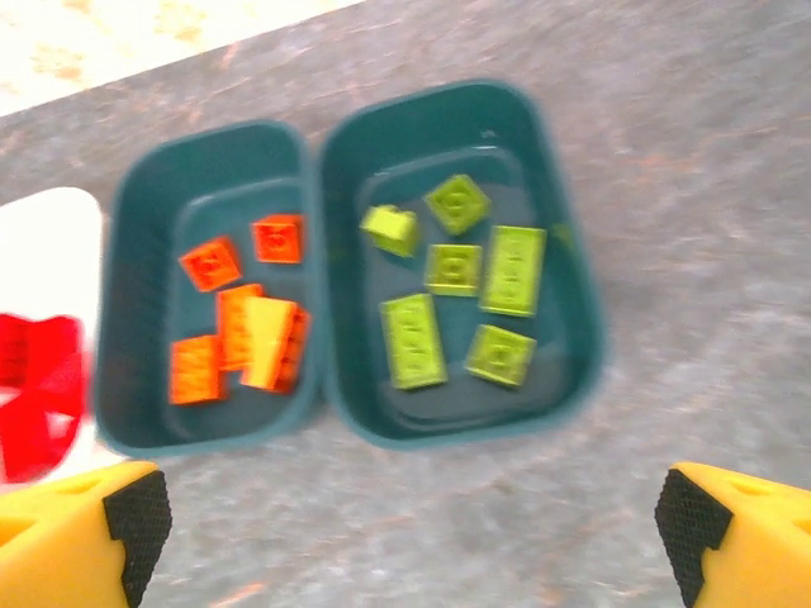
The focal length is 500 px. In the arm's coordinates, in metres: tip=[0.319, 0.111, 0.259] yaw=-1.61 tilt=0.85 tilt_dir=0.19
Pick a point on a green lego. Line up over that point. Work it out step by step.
Green lego: pixel (499, 354)
Going straight down, the gripper lands at: (507, 488)
Gap right in the picture: about 0.003 m
Gap up in the picture: about 0.083 m
Picture right, in the arm's axes = (cos(yaw), sin(yaw)) = (cos(-1.61), sin(-1.61)) = (-0.039, -0.999)
Picture up, in the arm's axes = (-sin(yaw), cos(yaw)) = (0.999, -0.039)
Move = gap right * picture right + gap up * picture up = 0.003 * (-0.039, -0.999) + 0.083 * (0.999, -0.039) = (0.083, -0.006) m
Target = tip + move = (0.319, 0.111) + (0.083, -0.006) = (0.402, 0.105) m
Length of the move = sqrt(0.083^2 + (-0.006)^2) = 0.083 m
Lined up before moving (within 0.02 m)? 0.083 >= 0.02, so no
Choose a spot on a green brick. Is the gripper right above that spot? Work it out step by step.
Green brick: pixel (409, 319)
Going straight down, the gripper lands at: (507, 488)
Gap right in the picture: about -0.059 m
Gap up in the picture: about 0.113 m
Picture right, in the arm's axes = (cos(yaw), sin(yaw)) = (cos(-1.61), sin(-1.61)) = (-0.039, -0.999)
Picture up, in the arm's axes = (-sin(yaw), cos(yaw)) = (0.999, -0.039)
Move = gap right * picture right + gap up * picture up = -0.059 * (-0.039, -0.999) + 0.113 * (0.999, -0.039) = (0.115, 0.055) m
Target = tip + move = (0.319, 0.111) + (0.115, 0.055) = (0.434, 0.166) m
Length of the move = sqrt(0.115^2 + 0.055^2) = 0.127 m
Lined up (within 0.02 m)? 0.127 >= 0.02, so no
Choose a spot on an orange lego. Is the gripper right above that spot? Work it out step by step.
Orange lego: pixel (212, 262)
Going straight down, the gripper lands at: (507, 488)
Gap right in the picture: about -0.220 m
Gap up in the picture: about 0.170 m
Picture right, in the arm's axes = (cos(yaw), sin(yaw)) = (cos(-1.61), sin(-1.61)) = (-0.039, -0.999)
Picture up, in the arm's axes = (-sin(yaw), cos(yaw)) = (0.999, -0.039)
Move = gap right * picture right + gap up * picture up = -0.220 * (-0.039, -0.999) + 0.170 * (0.999, -0.039) = (0.178, 0.213) m
Target = tip + move = (0.319, 0.111) + (0.178, 0.213) = (0.497, 0.324) m
Length of the move = sqrt(0.178^2 + 0.213^2) = 0.278 m
Lined up (within 0.02 m)? 0.278 >= 0.02, so no
